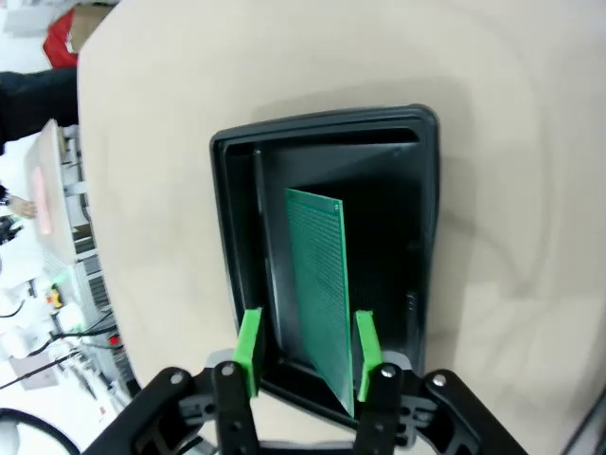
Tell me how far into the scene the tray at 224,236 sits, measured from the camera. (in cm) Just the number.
21.5
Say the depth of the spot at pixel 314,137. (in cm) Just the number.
17.3
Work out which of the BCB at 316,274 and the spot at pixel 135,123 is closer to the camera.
BCB at 316,274
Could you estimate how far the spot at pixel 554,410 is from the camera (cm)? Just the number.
13.9
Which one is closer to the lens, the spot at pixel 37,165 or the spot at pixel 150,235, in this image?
spot at pixel 150,235
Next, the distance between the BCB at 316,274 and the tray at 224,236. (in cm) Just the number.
6.6
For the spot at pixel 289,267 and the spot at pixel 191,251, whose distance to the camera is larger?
spot at pixel 191,251
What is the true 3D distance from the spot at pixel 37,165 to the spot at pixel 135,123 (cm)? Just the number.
156.8
